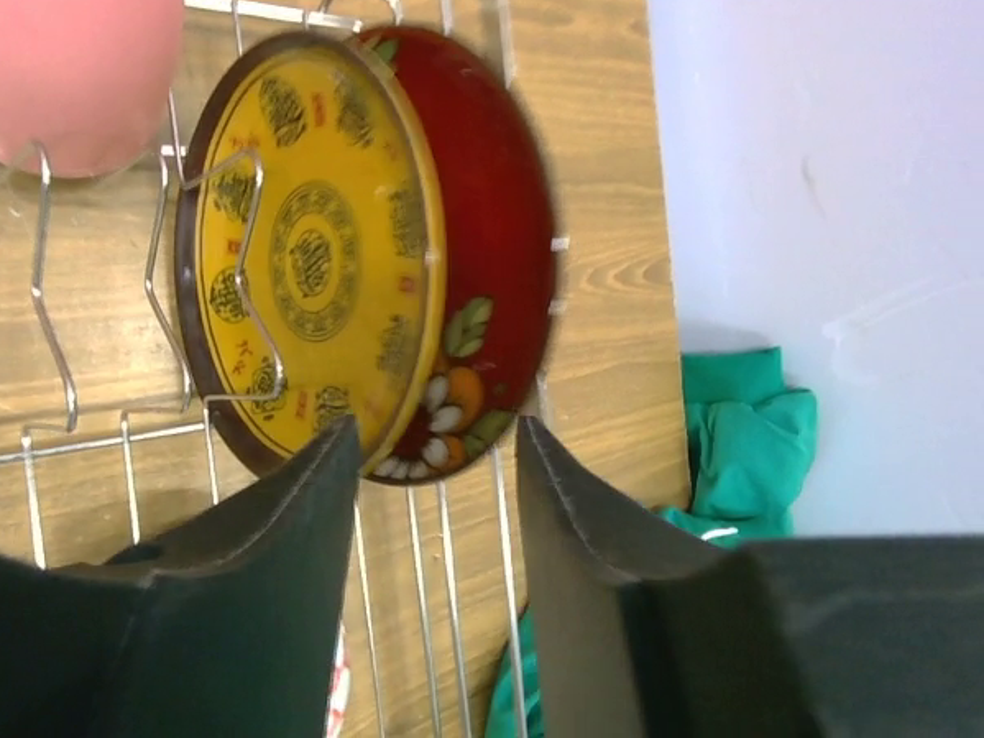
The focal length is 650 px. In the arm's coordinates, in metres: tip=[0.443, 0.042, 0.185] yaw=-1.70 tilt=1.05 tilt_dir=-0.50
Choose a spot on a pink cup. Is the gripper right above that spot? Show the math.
Pink cup: at (55, 40)
Spot straight below the gripper: (294, 419)
Gap right in the picture ≈ -0.078 m
Gap up in the picture ≈ 0.096 m
Picture right, in the arm's axes = (cos(yaw), sin(yaw)) = (cos(-1.70), sin(-1.70)) = (-0.129, -0.992)
Picture up, in the arm's axes = (-sin(yaw), cos(yaw)) = (0.992, -0.129)
Move = gap right × picture right + gap up × picture up = -0.078 × (-0.129, -0.992) + 0.096 × (0.992, -0.129) = (0.105, 0.065) m
Target = tip + move = (0.443, 0.042) + (0.105, 0.065) = (0.548, 0.107) m
Length of the move = √(0.105² + 0.065²) = 0.123 m
Lined up (within 0.02 m)? 0.123 ≥ 0.02, so no
